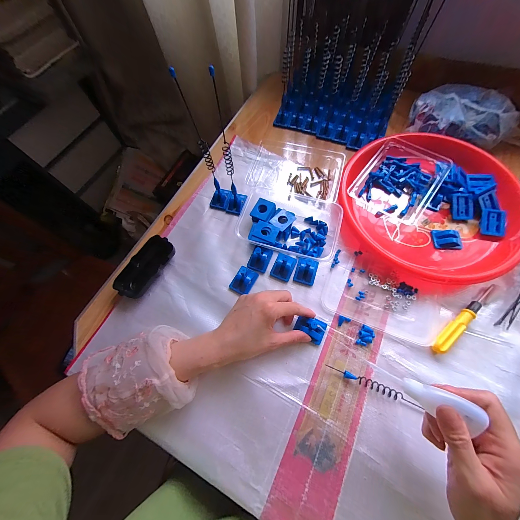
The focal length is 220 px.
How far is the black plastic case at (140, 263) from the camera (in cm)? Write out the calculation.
Edges: (167, 239), (120, 295)
Real size parallel to the image plane ≈ 12.4 cm
Size in the image = √((167 − 120)² + (295 − 239)²) = 73 px
Depth = focal length × real size ÷ size in the image = 220 × 12.4 ÷ 73 = 37.4 cm
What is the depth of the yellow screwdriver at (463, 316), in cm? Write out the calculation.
Edges: (492, 284), (433, 353)
Real size parallel to the image plane ≈ 13.2 cm
Size in the image = √((492 − 433)² + (353 − 284)²) = 91 px
Depth = focal length × real size ÷ size in the image = 220 × 13.2 ÷ 91 = 31.9 cm
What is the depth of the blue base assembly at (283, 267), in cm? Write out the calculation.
Edges: (288, 255), (278, 279)
Real size parallel to the image plane ≈ 4.4 cm
Size in the image = √((288 − 278)² + (279 − 255)²) = 26 px
Depth = focal length × real size ÷ size in the image = 220 × 4.4 ÷ 26 = 37.2 cm
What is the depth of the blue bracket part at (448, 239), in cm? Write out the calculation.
Edges: (431, 239), (461, 239)
Real size parallel to the image plane ≈ 4.9 cm
Size in the image = 461 − 431 = 30 px
Depth = focal length × real size ÷ size in the image = 220 × 4.9 ÷ 30 = 35.9 cm
